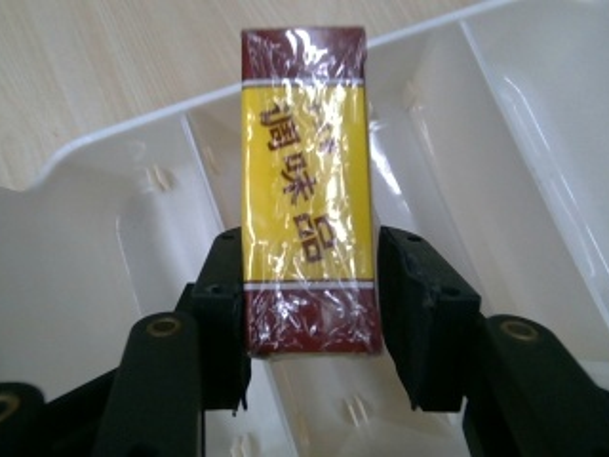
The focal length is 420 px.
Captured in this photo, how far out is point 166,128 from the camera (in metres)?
0.159

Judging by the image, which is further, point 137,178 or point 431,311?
point 137,178

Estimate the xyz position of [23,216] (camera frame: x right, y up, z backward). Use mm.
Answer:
(-94, 4, -131)

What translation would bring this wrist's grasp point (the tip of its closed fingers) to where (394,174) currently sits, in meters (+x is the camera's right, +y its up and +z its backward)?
(0.042, 0.032, -0.088)

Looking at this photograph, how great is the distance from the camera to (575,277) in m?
0.194

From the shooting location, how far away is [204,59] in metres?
0.209

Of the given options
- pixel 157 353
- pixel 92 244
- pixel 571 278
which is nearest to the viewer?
pixel 157 353

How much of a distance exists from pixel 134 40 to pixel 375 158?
139 mm

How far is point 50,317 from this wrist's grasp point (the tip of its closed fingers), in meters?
0.089

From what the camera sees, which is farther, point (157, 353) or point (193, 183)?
point (193, 183)

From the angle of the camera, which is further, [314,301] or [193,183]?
[193,183]

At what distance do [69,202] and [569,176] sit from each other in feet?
0.733

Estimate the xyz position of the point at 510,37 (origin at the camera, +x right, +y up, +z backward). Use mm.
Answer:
(91, 85, -190)

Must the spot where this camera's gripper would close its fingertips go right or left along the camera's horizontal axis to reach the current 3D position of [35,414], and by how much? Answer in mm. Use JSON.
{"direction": "left", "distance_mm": 36}

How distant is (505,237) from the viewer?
0.642 feet

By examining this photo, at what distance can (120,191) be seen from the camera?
18.6 cm

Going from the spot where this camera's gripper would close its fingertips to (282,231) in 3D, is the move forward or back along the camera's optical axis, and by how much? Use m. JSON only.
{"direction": "back", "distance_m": 0.033}

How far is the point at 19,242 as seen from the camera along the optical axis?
125 millimetres

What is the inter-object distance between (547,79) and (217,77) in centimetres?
15.8

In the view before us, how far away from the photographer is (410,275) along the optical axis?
0.081m

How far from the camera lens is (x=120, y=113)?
0.203 meters

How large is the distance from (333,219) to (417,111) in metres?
0.146

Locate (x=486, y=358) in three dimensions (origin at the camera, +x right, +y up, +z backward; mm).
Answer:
(28, -20, -66)

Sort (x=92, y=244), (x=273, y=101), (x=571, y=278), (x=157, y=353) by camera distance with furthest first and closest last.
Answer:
(x=571, y=278) → (x=92, y=244) → (x=273, y=101) → (x=157, y=353)

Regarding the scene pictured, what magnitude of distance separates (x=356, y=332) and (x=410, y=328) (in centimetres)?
1.1

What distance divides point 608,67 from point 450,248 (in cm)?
9.4

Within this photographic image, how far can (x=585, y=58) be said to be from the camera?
0.593 feet
